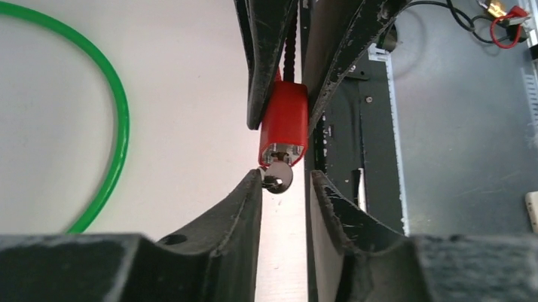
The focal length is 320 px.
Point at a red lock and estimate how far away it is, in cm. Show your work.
Location: (284, 123)
Edges: (282, 160), (288, 82)
Size in the image = √((288 - 282)² + (160 - 82)²) = 78 px
Physical size ≈ 3.5 cm
Depth = focal length × physical size / size in the image = 320 × 3.5 / 78 = 14.4 cm
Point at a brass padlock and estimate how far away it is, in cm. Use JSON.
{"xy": [488, 1], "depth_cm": 63.9}
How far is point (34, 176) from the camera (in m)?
0.314
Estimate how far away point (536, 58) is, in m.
0.665
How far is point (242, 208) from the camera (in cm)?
9.7
